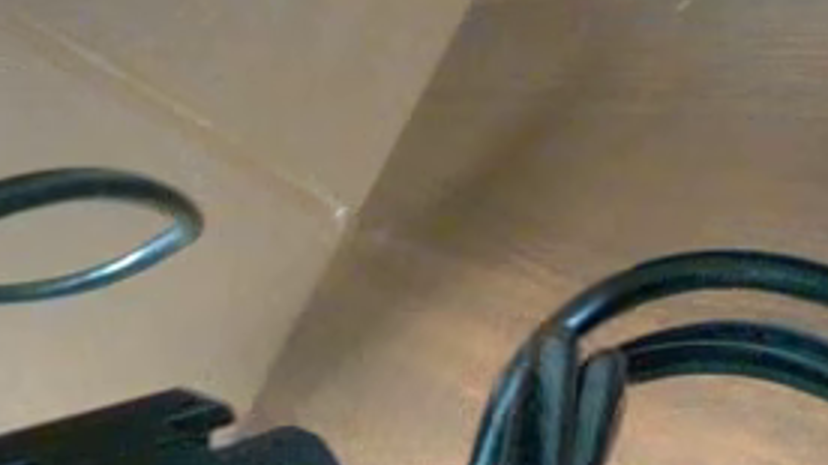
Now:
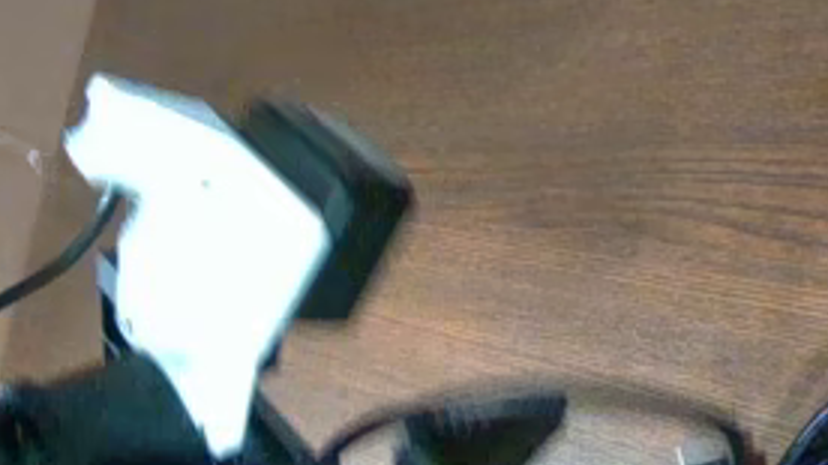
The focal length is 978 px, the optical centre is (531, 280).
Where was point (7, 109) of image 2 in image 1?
[329, 169]
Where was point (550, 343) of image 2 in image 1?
out of view
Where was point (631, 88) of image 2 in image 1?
out of view
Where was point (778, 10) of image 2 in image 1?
out of view
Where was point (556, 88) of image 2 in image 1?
out of view
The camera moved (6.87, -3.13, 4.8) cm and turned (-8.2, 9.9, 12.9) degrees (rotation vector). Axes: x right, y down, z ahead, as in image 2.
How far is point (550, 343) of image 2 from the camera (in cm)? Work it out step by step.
Match in image 1: out of view, so can't triangulate
Estimated depth ≈ 45.5 cm
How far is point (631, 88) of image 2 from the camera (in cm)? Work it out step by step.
Match in image 1: out of view, so can't triangulate
Estimated depth ≈ 45.4 cm
